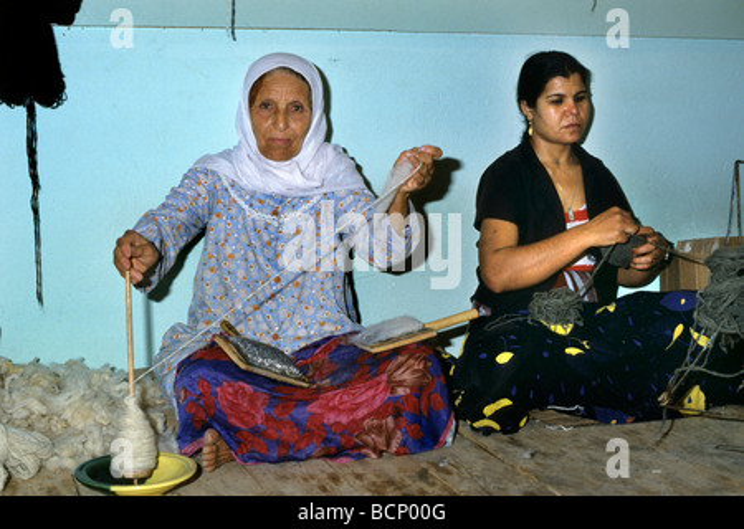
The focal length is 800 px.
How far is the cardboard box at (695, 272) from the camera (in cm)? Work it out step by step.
Edge pixels: (660, 289), (743, 236)
Actual size across the line of sight ≈ 41.3 cm
Size in the image = √((743 - 660)² + (289 - 236)²) = 98 px
Depth = focal length × actual size / size in the image = 800 × 41.3 / 98 = 337.1 cm
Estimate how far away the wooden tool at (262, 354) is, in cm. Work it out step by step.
Edge pixels: (215, 335), (310, 386)
Actual size across the line of sight ≈ 31.5 cm
Size in the image = √((310 - 215)² + (386 - 335)²) = 108 px
Depth = focal length × actual size / size in the image = 800 × 31.5 / 108 = 233.3 cm
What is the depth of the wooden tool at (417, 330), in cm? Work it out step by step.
Edge pixels: (354, 344), (479, 310)
Actual size across the line of sight ≈ 39.4 cm
Size in the image = √((479 - 354)² + (344 - 310)²) = 130 px
Depth = focal length × actual size / size in the image = 800 × 39.4 / 130 = 242.5 cm
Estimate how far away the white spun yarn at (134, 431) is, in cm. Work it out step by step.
Edge pixels: (134, 396), (134, 479)
Actual size across the line of sight ≈ 20.4 cm
Size in the image = 479 - 396 = 83 px
Depth = focal length × actual size / size in the image = 800 × 20.4 / 83 = 196.6 cm
